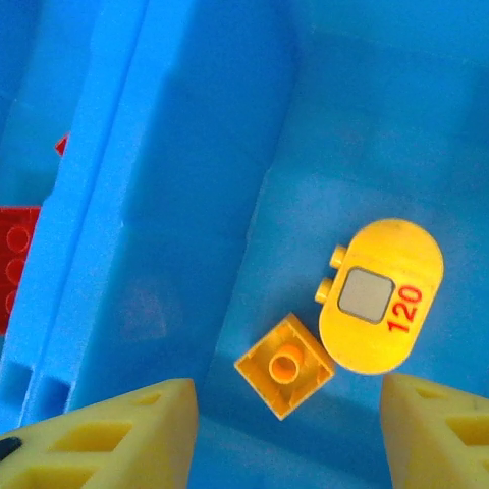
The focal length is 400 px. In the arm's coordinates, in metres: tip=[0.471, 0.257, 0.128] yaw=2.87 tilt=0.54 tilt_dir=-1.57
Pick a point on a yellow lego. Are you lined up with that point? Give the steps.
Yellow lego: at (286, 366)
Where the gripper would land: (316, 342)
Error right in the image ~ -0.014 m
Error up in the image ~ -0.011 m
Image right, in the arm's axes = (cos(yaw), sin(yaw)) = (cos(2.87), sin(2.87)) = (-0.963, 0.268)
Image up, in the arm's axes = (-sin(yaw), cos(yaw)) = (-0.268, -0.963)
Move = error right * image right + error up * image up = -0.014 * (-0.963, 0.268) + (-0.011) * (-0.268, -0.963) = (0.016, 0.007) m
Target = tip + move = (0.471, 0.257) + (0.016, 0.007) = (0.487, 0.264) m
Distance to move = sqrt(0.016**2 + 0.007**2) = 0.017 m
Lined up (within 0.02 m)? 0.017 < 0.02, so yes
